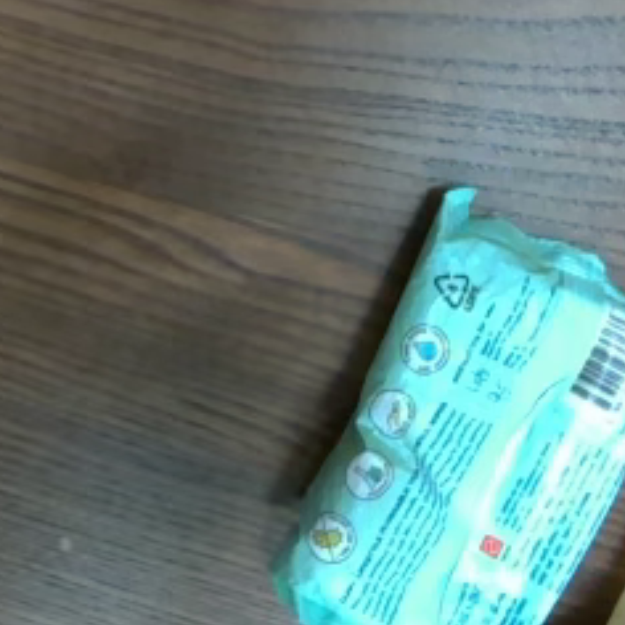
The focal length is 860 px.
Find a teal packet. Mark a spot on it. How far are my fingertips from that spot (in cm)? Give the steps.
Where the fingertips would meet: pixel (251, 508), depth ≈ 9.5 cm
Teal packet: pixel (459, 496), depth ≈ 22.8 cm
Ahead = object depth - fingertip depth = 22.8 - 9.5 = 13.3 cm
Right of the fingertips ≈ 5.4 cm
Down from the fingertips ≈ 4.4 cm
Straight-line distance = √(ahead² + right² + down²) = √(13.3² + 5.4² + 4.4²) = 15.0 cm
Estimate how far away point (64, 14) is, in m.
0.250
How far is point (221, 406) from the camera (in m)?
0.256
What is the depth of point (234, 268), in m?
0.253
